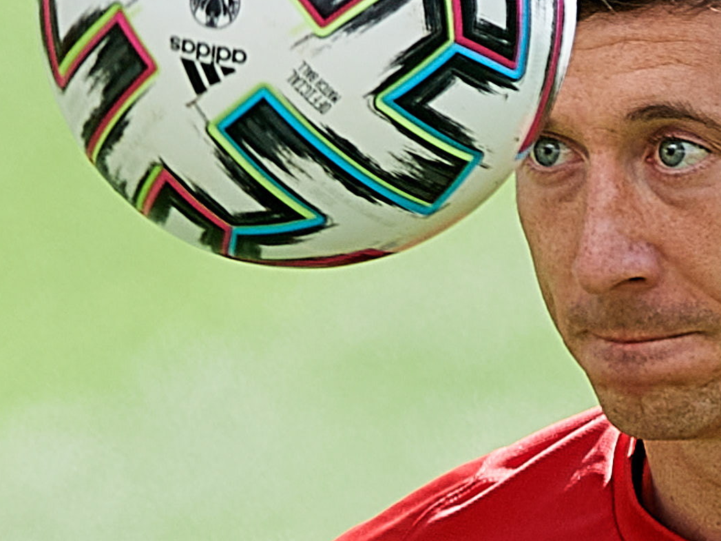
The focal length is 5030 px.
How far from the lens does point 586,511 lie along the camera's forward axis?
722 centimetres

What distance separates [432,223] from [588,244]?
53 cm

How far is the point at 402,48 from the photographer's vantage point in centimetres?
540

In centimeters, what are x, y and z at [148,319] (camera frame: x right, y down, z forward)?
(-81, 19, 1930)

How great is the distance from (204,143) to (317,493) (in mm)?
11675

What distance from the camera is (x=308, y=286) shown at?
19564mm

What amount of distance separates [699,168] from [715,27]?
7.1 inches

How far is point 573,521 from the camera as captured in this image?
7198mm

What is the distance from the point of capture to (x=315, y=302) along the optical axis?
19.5m

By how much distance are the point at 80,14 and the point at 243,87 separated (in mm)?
241

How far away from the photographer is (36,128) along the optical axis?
22.0 metres

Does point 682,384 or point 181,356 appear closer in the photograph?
point 682,384

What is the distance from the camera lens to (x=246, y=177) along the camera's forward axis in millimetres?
5503

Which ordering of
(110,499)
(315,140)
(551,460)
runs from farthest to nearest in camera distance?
(110,499)
(551,460)
(315,140)

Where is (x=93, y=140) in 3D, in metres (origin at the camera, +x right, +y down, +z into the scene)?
(-0.30, -0.15, 5.66)

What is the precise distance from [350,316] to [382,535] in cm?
1191

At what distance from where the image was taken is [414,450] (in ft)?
57.0

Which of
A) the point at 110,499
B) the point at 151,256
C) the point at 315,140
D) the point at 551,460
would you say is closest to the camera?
the point at 315,140

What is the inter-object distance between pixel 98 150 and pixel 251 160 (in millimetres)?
268

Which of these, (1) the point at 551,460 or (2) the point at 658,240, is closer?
(2) the point at 658,240

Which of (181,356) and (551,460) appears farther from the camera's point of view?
(181,356)

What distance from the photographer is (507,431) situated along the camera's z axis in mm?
17432

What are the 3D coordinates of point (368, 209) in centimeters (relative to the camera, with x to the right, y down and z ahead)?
(1, -7, 560)
